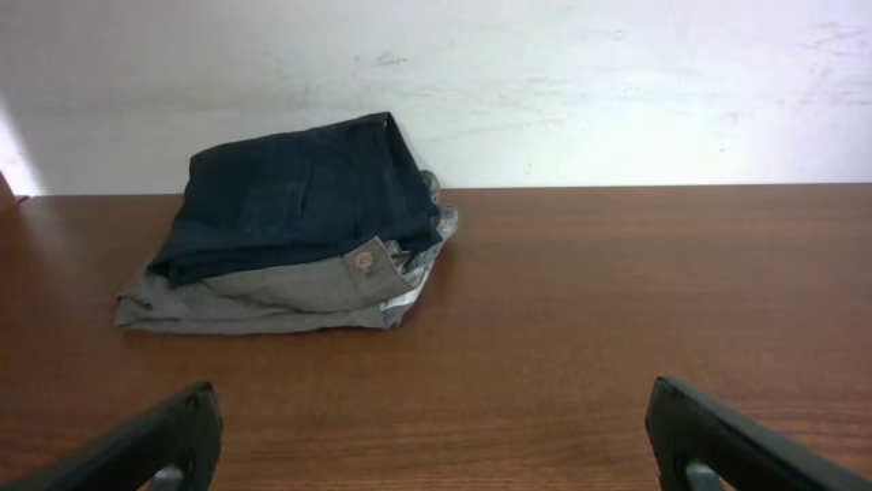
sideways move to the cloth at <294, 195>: left 14 cm
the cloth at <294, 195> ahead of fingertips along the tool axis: 35 cm
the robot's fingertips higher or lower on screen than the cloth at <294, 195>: lower
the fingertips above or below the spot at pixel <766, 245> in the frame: below
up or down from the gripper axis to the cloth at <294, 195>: down
